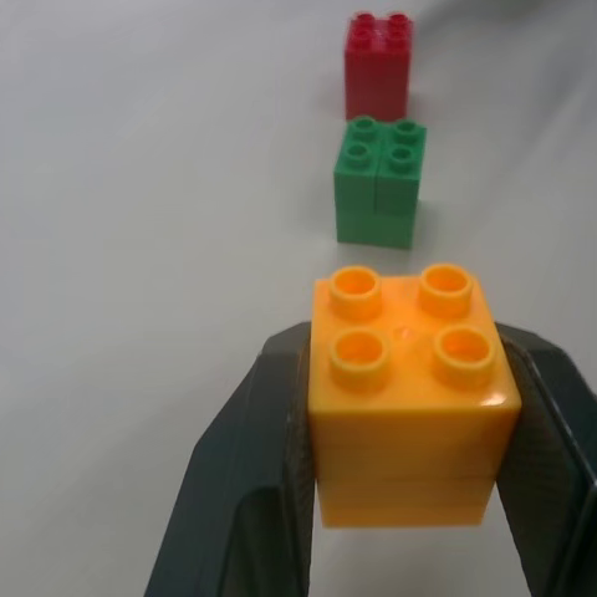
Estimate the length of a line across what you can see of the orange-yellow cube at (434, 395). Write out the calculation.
Actual size ≈ 3.1 cm
Edge pixels: (308, 397), (517, 394)
Size in the image = √((517 − 308)² + (397 − 394)²) = 209 px
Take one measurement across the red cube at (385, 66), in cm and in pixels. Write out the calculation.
Actual size ≈ 2.9 cm
Edge pixels: (345, 65), (410, 68)
Size in the image = √((410 − 345)² + (68 − 65)²) = 65 px
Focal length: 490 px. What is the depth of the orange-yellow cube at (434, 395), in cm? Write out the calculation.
Depth = focal length × actual size / size in the image = 490 × 3.1 / 209 = 7.3 cm
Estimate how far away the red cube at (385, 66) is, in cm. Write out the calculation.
Depth = focal length × actual size / size in the image = 490 × 2.9 / 65 = 21.9 cm
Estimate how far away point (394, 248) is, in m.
0.200
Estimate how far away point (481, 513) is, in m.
0.089
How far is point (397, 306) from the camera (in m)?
0.087
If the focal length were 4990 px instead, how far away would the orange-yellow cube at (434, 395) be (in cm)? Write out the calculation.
Depth = focal length × actual size / size in the image = 4990 × 3.1 / 209 = 74.0 cm
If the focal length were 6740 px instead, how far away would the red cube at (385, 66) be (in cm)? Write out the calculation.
Depth = focal length × actual size / size in the image = 6740 × 2.9 / 65 = 300.7 cm
